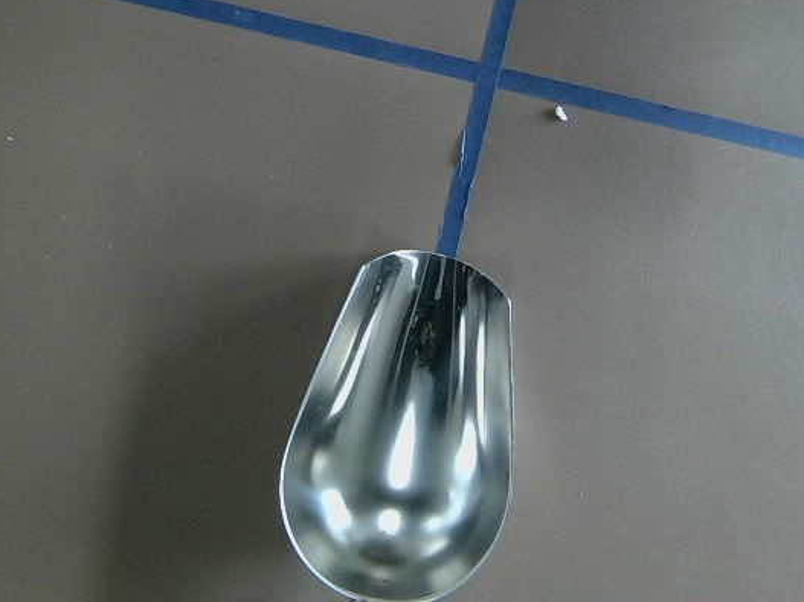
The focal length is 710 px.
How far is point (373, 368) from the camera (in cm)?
31.7
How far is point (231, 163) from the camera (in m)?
0.338
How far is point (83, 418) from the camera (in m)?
0.335
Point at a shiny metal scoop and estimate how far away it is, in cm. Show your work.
Pixel: (397, 457)
Opposite edges: (295, 425), (511, 425)
Size in pixels = 511 − 295 = 216 px
True size ≈ 9.7 cm
Distance from the camera = focal length × true size / size in pixels = 710 × 9.7 / 216 = 31.9 cm
